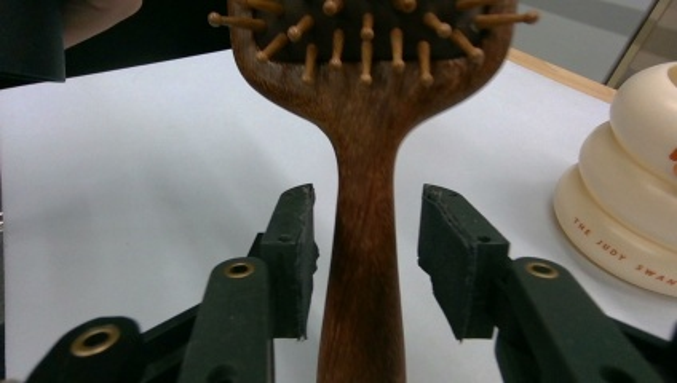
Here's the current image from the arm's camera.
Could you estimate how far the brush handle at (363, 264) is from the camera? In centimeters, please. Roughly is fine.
About 8 cm.

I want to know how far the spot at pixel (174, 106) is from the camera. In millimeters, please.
About 315 mm.

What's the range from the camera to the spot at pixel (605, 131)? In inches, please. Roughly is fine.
About 8 in.

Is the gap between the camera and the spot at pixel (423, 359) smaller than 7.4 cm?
No.

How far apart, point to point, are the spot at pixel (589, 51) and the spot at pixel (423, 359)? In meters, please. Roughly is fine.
About 1.46 m.

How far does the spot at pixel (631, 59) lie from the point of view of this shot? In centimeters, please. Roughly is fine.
About 115 cm.

